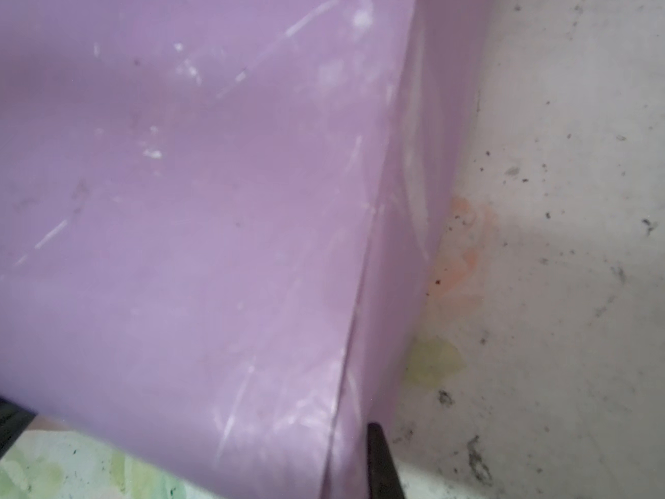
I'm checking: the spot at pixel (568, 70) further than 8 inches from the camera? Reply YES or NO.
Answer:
NO
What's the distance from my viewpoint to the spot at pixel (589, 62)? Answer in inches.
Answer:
4.4 inches
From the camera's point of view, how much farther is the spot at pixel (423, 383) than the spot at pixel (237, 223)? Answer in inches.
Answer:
2.0 inches
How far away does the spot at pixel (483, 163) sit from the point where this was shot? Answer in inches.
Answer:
4.8 inches
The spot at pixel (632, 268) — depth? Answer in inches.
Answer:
4.0 inches
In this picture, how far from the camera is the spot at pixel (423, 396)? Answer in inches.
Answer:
4.8 inches
